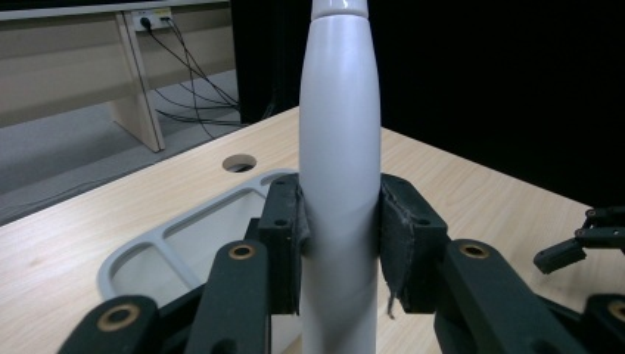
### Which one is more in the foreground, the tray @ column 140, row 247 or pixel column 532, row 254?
tray @ column 140, row 247

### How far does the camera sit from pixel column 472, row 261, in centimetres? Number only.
6.2

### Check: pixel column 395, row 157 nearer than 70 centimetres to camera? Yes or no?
Yes

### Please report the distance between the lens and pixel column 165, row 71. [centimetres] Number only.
143.4

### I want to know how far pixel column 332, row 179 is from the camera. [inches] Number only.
3.4

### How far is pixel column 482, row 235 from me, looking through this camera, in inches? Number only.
14.7

